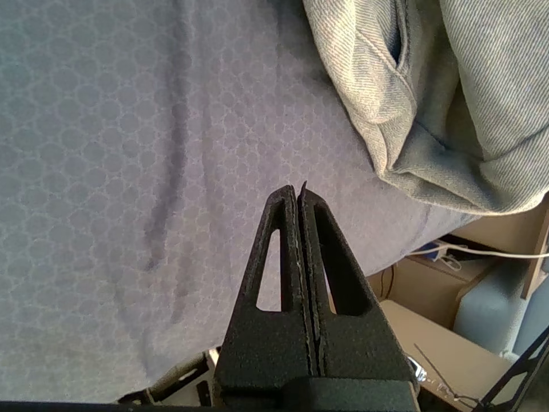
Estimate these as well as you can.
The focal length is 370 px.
### camera to the spot at (392, 279) distance pls
Tell me briefly.
Approximately 58.8 in.

### Figure out whether the spot at (43, 367) or the spot at (492, 47) is nearer the camera. Answer in a sentence.
The spot at (43, 367) is closer to the camera.

### Which one is less deep in the scene, the spot at (54, 129) or the spot at (112, 202)? Answer in a sentence.
The spot at (54, 129) is the nearer one.

